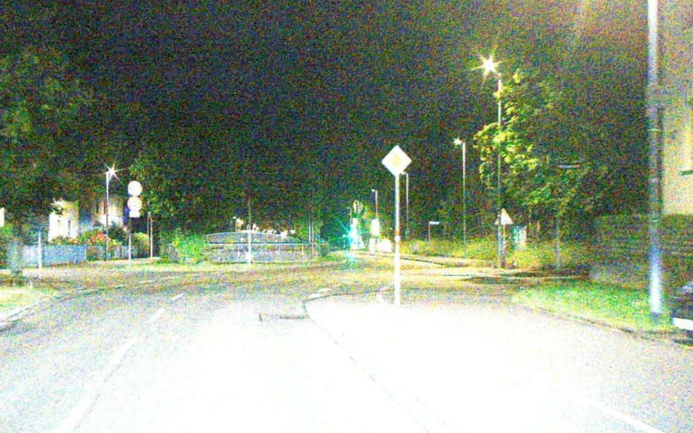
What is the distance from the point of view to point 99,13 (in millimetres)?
32008

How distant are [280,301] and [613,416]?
14.8 metres

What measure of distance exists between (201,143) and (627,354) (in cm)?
3948

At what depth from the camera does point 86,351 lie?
13655 millimetres

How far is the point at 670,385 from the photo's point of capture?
10561 millimetres

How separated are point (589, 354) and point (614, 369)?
4.40ft

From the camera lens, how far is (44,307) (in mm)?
22256

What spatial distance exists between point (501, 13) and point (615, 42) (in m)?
4.35

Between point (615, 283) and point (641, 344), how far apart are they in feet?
28.4

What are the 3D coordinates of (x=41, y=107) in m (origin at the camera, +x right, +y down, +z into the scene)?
(-6.81, -2.32, 24.36)

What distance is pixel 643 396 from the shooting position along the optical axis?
9.97 meters

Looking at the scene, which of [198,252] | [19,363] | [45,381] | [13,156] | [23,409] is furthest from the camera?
[198,252]

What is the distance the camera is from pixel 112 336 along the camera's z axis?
51.4 ft

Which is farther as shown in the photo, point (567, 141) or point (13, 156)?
point (567, 141)

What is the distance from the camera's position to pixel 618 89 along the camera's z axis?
45.3 meters

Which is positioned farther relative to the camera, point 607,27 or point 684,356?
point 607,27

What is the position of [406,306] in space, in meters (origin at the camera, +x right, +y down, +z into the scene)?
(1.09, 1.57, 20.56)

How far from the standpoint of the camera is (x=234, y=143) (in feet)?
170

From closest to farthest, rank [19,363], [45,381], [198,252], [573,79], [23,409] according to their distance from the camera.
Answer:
[23,409]
[45,381]
[19,363]
[573,79]
[198,252]

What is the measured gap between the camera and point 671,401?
969 centimetres

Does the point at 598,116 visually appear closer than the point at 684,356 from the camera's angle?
No

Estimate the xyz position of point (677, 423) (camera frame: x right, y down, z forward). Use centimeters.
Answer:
(249, 149, 868)

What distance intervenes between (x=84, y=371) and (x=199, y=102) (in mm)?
41241
